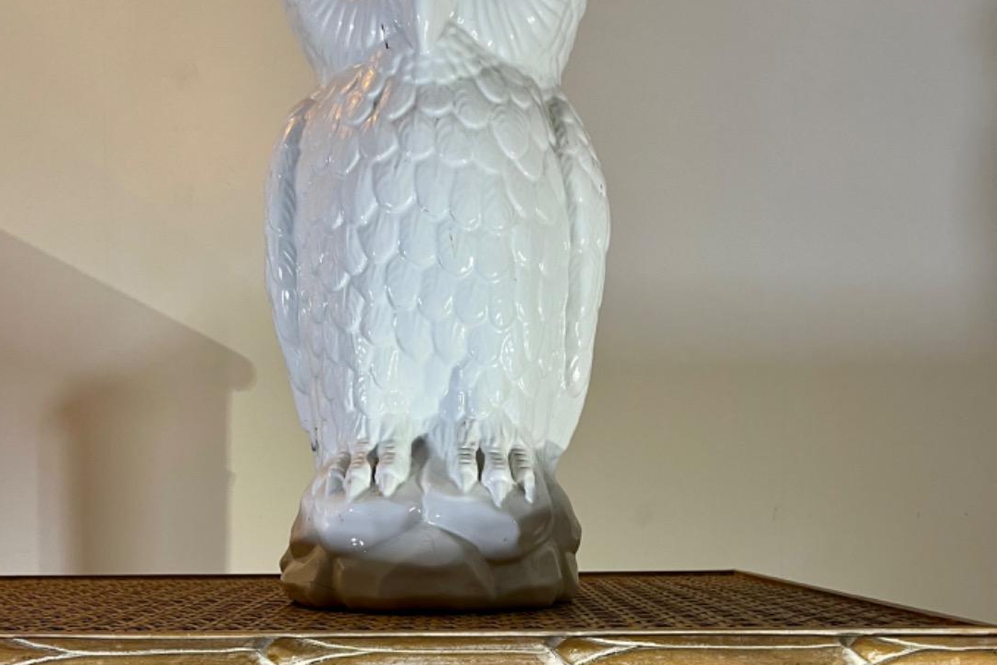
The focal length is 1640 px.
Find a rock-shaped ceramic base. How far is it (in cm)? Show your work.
Location: (433, 548)
Edge pixels: (285, 554), (580, 541)
Apparent size = sqrt((580 - 285)^2 + (554 - 541)^2) = 295 px
Actual size: about 16.9 cm
Depth = focal length * actual size / apparent size = 1640 * 16.9 / 295 = 94.0 cm
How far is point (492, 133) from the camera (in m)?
0.93
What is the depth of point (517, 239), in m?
0.94
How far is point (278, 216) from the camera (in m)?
1.00
